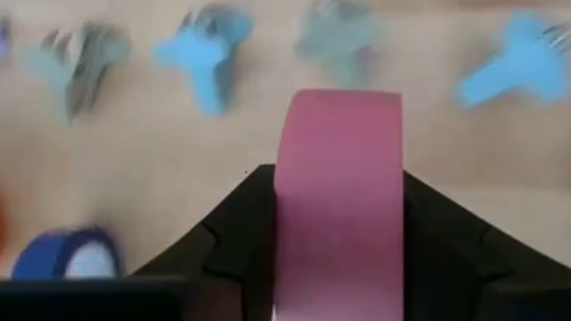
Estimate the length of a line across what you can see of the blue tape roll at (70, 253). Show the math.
True span ≈ 5.2 cm
Edges: (19, 255), (116, 252)
Span in the image = √((116 − 19)² + (255 − 252)²) = 97 px
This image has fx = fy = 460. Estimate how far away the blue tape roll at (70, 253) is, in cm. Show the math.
Distance from the camera = focal length × true span / span in the image = 460 × 5.2 / 97 = 24.7 cm
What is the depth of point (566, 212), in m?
0.231
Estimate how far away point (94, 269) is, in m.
0.258
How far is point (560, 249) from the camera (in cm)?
23.2
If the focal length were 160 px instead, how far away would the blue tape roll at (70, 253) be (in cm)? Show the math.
Distance from the camera = focal length × true span / span in the image = 160 × 5.2 / 97 = 8.6 cm
